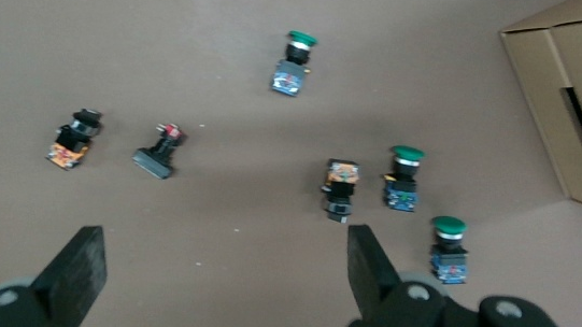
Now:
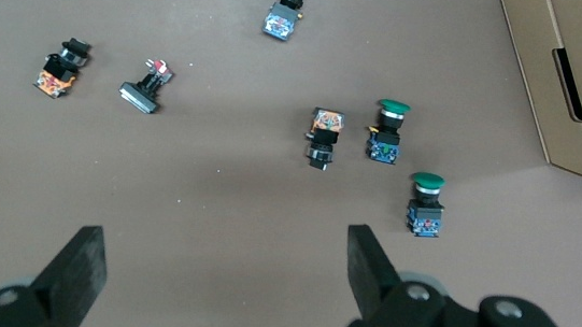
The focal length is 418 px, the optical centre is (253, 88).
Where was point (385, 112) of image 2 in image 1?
[399, 159]
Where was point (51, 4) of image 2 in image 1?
[59, 76]
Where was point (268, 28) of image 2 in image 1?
[276, 85]
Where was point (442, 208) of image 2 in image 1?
[466, 252]
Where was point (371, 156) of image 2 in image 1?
[389, 205]
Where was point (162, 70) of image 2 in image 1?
[174, 133]
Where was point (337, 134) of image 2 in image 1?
[353, 186]
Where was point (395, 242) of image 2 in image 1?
hidden
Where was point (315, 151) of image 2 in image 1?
[333, 204]
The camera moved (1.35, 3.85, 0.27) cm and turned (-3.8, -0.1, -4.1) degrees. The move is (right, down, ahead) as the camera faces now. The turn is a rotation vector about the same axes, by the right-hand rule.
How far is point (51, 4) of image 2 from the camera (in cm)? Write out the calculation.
In image 1: (59, 76)
Lens distortion: small
Without the rotation = (59, 76) rotated by (3.8, 0.1, 4.1) degrees = (61, 34)
Shift in y = 34 - 4 = 30 px
Pixels from centre = 34 - 88 = -54 px
Depth = (focal length · move down - pixels from centre · move ahead) / shift = (418 · 3.85 - (-54) · 0.27) / 30 = (1609.3 - (-14.58)) / 30 = 1623.88 / 30 = 54.1 cm
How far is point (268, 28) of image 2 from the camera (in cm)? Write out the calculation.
In image 1: (276, 85)
Lens distortion: small
Without the rotation = (276, 85) rotated by (3.8, 0.1, 4.1) degrees = (278, 59)
Shift in y = 59 - 28 = 31 px
Pixels from centre = 59 - 88 = -29 px
Depth = (focal length · move down - pixels from centre · move ahead) / shift = (418 · 3.85 - (-29) · 0.27) / 31 = (1609.3 - (-7.83)) / 31 = 1617.13 / 31 = 52.2 cm
